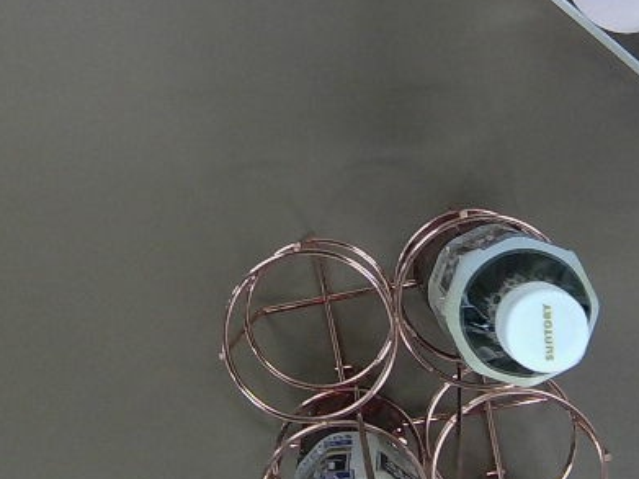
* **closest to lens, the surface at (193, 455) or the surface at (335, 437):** The surface at (335, 437).
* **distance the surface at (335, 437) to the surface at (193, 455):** 14.4 cm.
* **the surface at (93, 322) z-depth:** 49.8 cm.
